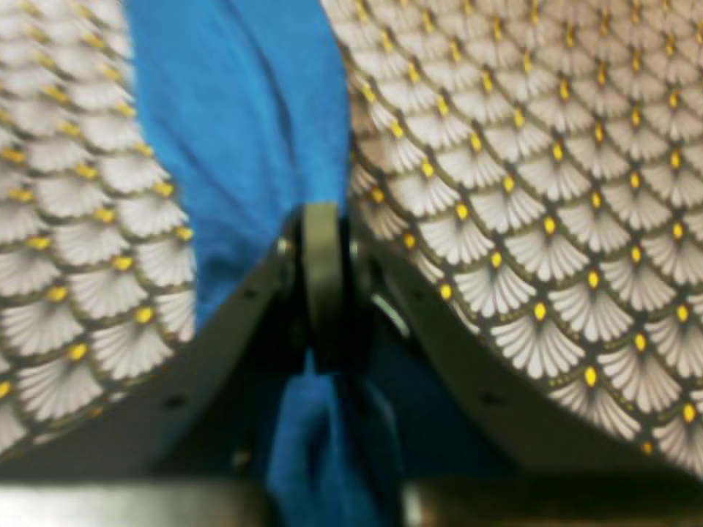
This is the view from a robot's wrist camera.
For the point at x=42, y=370 and the point at x=285, y=275, how much farther from the camera is the first? Answer in a sentence.
=> The camera's distance to the point at x=42, y=370 is greater than its distance to the point at x=285, y=275 by 5.8 centimeters.
which one is more distant the point at x=411, y=294 or the point at x=557, y=257
Answer in a sentence.
=> From the camera's viewpoint, the farther of the point at x=411, y=294 and the point at x=557, y=257 is the point at x=557, y=257.
Give an estimate of the distance between the point at x=42, y=370 and the point at x=411, y=294. Answer in a sentence.
=> From the point at x=42, y=370 to the point at x=411, y=294 it is 15.2 centimeters.
is the point at x=666, y=192 further away than 50 centimeters from cam
=> no
distance camera the point at x=200, y=26
Answer in a sentence.
=> The camera's distance to the point at x=200, y=26 comes out to 22.1 centimeters.
Give the depth of the point at x=585, y=274 relative to the camera. Answer in a sentence.
=> From where the picture was taken, the point at x=585, y=274 is about 17.1 centimeters away.
